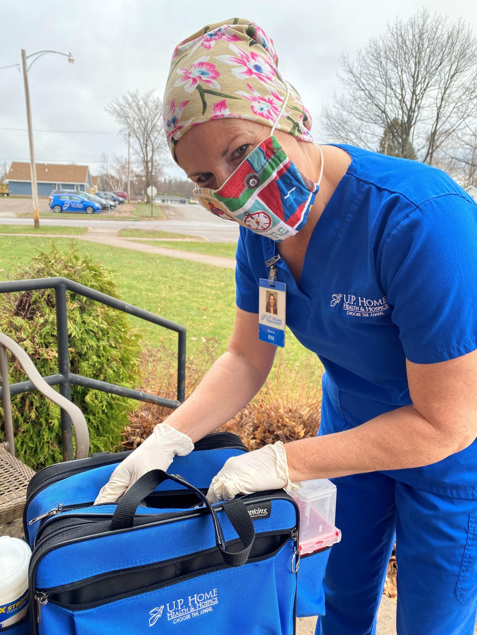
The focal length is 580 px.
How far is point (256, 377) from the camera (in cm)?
107.3
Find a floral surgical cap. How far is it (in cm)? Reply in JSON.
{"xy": [229, 82], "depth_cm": 78.0}
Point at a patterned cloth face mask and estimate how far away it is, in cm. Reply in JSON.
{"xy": [265, 192], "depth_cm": 85.2}
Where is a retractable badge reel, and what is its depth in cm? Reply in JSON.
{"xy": [272, 307], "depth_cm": 97.7}
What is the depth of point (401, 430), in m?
0.801
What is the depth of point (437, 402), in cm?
76.2
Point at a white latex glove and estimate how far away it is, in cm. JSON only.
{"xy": [146, 460], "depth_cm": 85.3}
